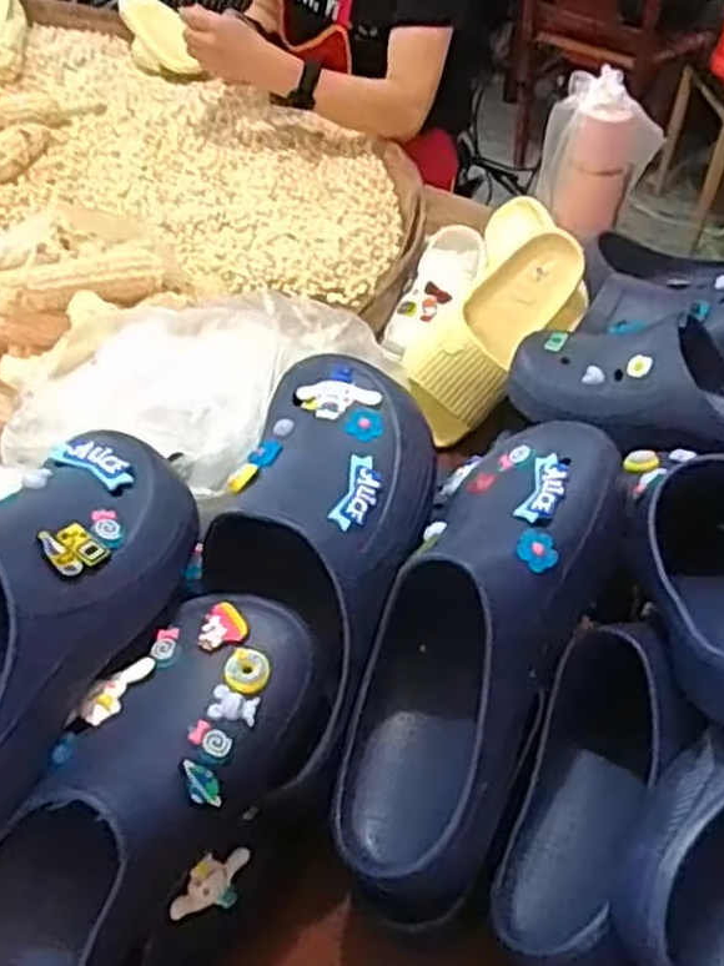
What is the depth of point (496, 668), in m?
0.485
